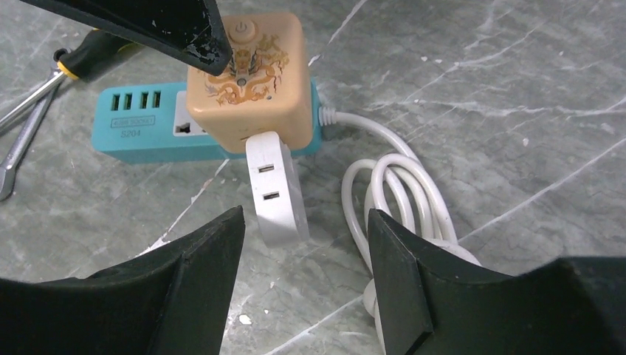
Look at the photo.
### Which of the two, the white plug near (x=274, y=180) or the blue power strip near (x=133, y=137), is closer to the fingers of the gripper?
The white plug

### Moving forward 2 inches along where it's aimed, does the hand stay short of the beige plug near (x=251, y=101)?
No

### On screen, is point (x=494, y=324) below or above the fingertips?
Below

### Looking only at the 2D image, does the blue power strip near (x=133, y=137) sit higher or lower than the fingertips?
Higher

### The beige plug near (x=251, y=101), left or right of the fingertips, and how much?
1.0 inches to the left

